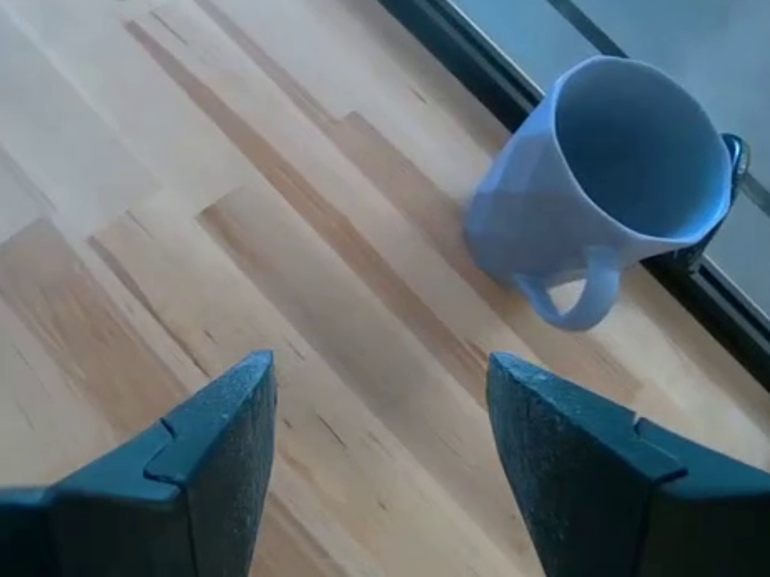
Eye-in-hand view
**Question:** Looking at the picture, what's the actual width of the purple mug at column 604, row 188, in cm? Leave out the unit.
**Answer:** 7.9

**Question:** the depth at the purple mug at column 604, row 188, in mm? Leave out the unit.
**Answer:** 277

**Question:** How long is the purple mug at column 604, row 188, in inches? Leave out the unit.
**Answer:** 4.5

